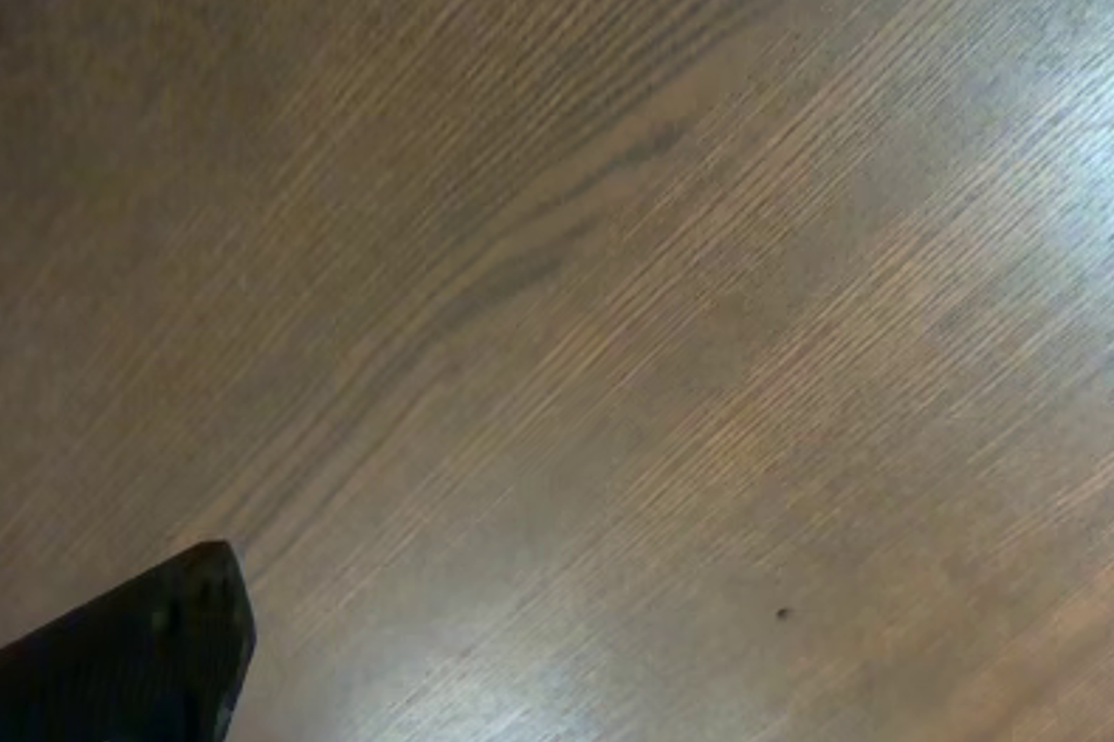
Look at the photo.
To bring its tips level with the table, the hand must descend 0.17 m.
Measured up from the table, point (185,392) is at 0.00 m.
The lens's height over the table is 0.25 m.
